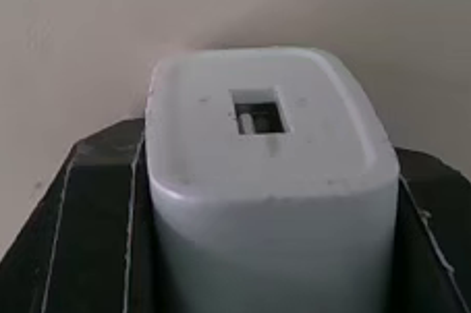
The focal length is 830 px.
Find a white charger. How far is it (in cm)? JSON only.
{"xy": [266, 141], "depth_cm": 7.7}
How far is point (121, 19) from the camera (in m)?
0.101
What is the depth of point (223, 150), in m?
0.075
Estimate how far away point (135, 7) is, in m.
0.100
